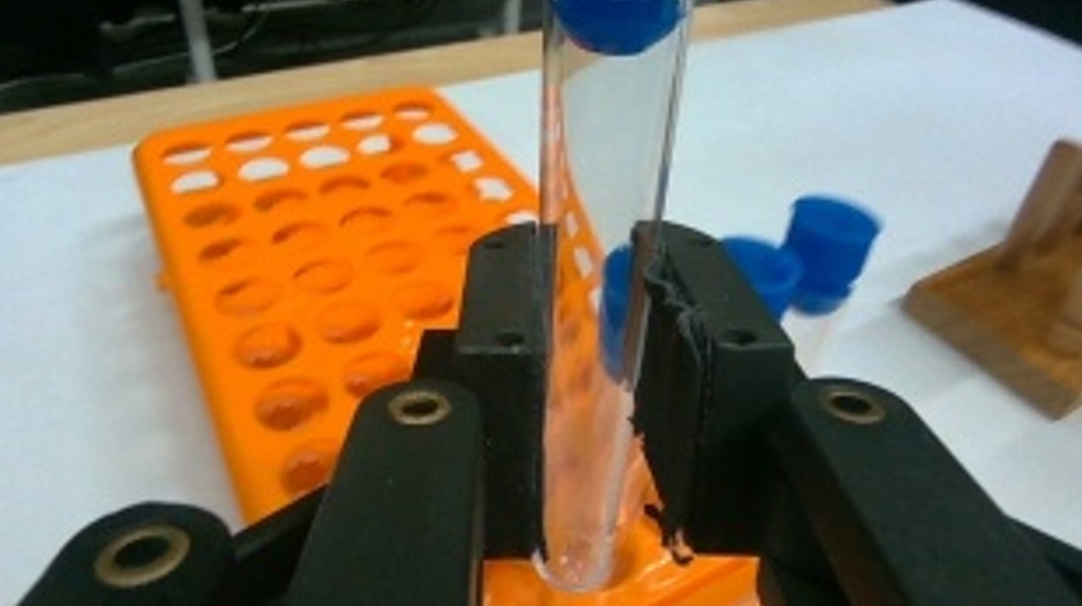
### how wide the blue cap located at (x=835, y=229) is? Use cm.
Approximately 1.5 cm.

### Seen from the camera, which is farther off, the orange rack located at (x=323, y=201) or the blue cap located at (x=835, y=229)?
The orange rack.

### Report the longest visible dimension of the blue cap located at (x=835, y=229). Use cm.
Approximately 2.2 cm.

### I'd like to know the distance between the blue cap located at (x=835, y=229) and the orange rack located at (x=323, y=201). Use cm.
Approximately 17.3 cm.

